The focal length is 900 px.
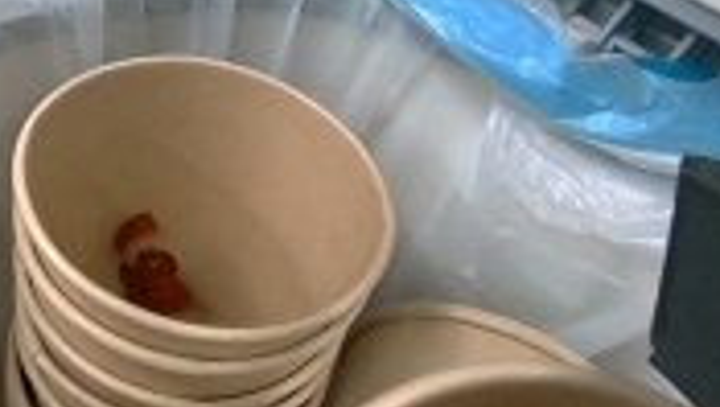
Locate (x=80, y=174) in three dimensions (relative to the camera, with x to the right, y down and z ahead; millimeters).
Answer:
(-62, -6, 191)

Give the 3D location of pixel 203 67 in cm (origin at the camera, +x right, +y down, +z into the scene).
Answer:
(-3.5, -3.0, 19.4)

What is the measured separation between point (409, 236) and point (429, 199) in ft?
0.040

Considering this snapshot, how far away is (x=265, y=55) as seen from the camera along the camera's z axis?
216mm

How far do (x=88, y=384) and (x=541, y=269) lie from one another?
10.2cm

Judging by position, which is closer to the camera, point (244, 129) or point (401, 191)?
point (244, 129)

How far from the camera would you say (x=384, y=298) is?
23.6cm

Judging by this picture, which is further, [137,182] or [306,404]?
[137,182]

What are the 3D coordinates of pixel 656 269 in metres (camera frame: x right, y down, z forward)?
(0.060, 0.013, 0.195)

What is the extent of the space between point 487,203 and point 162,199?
76mm

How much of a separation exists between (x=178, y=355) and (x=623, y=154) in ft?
0.320

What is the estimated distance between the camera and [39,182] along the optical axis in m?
0.172

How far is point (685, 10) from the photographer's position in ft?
0.602

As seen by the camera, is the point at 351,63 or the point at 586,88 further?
the point at 351,63

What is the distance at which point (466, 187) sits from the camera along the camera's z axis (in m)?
0.215

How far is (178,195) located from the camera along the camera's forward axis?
0.213 m

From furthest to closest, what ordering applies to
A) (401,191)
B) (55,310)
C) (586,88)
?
(401,191), (586,88), (55,310)

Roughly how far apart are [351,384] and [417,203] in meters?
0.050

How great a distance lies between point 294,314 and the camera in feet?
0.697

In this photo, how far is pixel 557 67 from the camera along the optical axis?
0.602 ft

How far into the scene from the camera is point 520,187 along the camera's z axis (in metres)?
0.204

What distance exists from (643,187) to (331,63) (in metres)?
0.078

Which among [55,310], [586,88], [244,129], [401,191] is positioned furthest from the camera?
[401,191]
